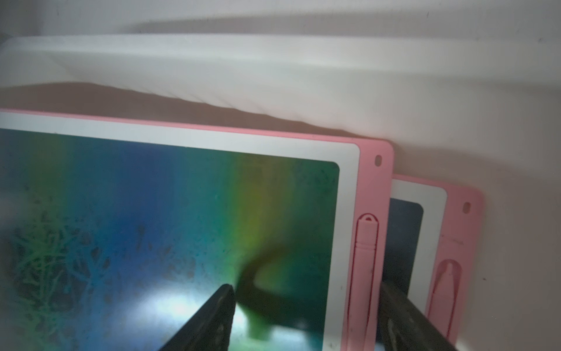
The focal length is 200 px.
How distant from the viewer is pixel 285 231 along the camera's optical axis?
93 mm

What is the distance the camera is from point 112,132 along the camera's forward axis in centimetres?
10.0

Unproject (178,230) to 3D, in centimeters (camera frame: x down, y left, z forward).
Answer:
(2.4, 5.5, 10.0)

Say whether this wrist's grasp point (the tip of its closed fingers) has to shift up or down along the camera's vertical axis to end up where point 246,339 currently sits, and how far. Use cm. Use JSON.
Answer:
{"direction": "down", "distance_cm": 2.4}

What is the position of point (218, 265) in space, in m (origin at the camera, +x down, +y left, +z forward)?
(0.040, 0.034, 0.098)

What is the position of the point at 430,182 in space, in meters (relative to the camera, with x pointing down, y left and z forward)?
(0.001, -0.067, 0.091)

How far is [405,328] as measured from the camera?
72 millimetres

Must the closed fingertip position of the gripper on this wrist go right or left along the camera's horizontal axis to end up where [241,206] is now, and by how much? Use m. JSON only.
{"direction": "left", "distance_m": 0.022}

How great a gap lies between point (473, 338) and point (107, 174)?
202 mm

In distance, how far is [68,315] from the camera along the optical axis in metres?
0.11

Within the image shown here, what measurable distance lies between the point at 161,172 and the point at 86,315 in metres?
0.09

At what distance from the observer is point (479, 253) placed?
0.315 ft

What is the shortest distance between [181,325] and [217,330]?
40mm

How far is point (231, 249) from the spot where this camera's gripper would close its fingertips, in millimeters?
33

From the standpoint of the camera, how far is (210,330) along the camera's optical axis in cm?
7.2

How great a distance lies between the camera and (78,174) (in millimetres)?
105

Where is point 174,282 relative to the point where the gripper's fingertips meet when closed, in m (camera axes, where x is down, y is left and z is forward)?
(-0.001, 0.059, 0.007)

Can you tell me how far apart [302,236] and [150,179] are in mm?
81

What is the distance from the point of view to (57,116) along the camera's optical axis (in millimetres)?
104

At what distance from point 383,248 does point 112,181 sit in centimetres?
13.8

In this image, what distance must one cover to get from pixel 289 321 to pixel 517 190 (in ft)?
0.39

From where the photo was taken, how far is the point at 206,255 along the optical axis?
0.10 meters
